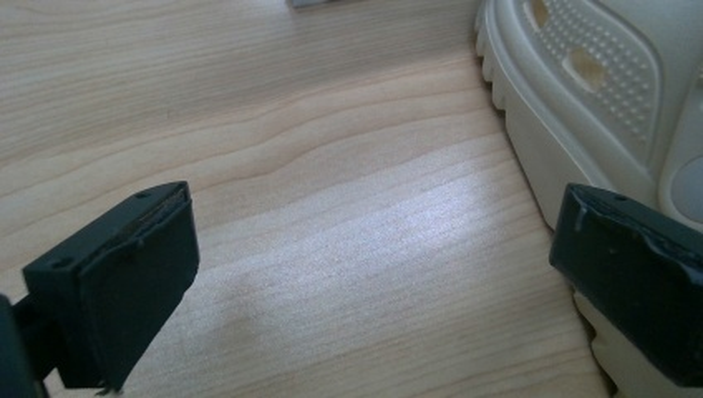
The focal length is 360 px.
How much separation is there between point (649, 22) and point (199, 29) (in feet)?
0.575

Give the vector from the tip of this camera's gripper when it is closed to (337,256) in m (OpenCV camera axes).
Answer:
(-0.015, 0.018, 0.016)

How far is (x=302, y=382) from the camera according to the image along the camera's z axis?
0.109 meters

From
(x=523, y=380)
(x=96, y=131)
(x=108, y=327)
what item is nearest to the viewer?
(x=108, y=327)

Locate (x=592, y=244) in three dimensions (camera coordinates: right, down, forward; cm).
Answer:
(5.1, 1.0, 7.6)

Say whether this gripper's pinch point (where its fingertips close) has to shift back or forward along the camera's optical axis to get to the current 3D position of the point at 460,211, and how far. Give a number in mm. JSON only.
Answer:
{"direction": "forward", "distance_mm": 27}

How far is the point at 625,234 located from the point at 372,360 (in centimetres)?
7.8

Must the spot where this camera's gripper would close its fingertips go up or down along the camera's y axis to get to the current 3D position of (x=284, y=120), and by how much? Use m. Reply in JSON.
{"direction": "up", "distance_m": 0.036}

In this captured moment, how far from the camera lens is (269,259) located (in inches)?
4.95

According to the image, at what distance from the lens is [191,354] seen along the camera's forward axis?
0.111m

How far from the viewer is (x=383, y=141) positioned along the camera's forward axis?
0.496 ft

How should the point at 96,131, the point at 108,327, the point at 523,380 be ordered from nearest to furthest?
the point at 108,327, the point at 523,380, the point at 96,131

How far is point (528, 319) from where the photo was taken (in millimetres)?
122

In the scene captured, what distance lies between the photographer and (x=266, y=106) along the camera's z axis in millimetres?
156

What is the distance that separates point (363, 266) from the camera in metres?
0.127

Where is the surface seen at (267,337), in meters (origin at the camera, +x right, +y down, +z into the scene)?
(-0.027, 0.044, 0.114)

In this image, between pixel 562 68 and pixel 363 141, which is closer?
pixel 562 68

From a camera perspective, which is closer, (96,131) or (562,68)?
(562,68)

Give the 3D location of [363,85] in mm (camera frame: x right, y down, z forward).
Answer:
(6, -52, 165)

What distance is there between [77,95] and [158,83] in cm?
3.3

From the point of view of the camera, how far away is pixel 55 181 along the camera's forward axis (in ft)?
0.439

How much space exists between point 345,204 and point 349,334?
4.6 cm

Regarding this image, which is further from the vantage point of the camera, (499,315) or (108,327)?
(499,315)

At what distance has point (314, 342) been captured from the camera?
0.115m

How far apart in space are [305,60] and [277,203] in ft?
0.246

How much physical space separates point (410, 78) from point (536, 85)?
58 millimetres

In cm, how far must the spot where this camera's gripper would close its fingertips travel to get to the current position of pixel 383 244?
2.4
